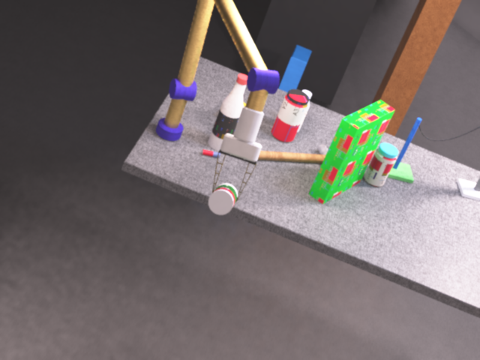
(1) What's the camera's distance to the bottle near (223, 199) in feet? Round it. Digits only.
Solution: 8
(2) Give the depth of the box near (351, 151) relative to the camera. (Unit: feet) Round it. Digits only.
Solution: 9
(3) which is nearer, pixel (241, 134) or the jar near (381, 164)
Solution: pixel (241, 134)
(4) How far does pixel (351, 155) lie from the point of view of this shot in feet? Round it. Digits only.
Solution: 9
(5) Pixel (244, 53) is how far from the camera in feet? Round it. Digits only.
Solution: 8
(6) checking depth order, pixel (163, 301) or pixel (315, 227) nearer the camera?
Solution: pixel (315, 227)
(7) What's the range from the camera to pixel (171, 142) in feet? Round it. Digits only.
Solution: 9
